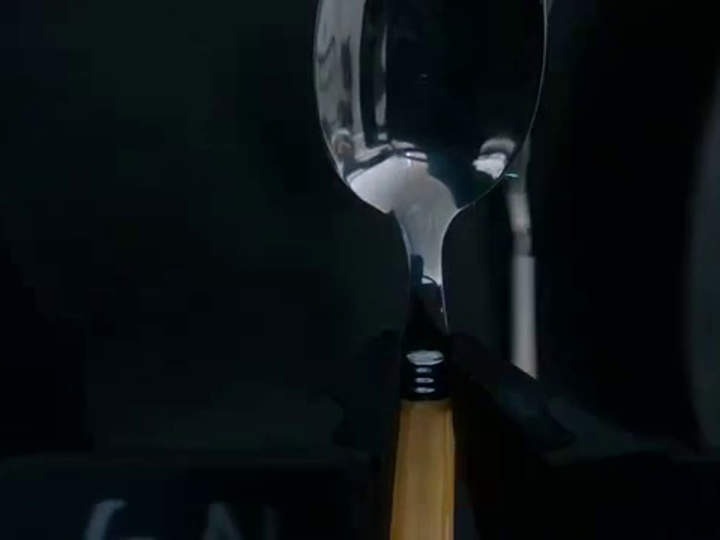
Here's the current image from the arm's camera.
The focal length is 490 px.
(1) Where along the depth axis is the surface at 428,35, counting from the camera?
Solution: 0.093 m
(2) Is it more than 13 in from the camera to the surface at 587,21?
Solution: Nope
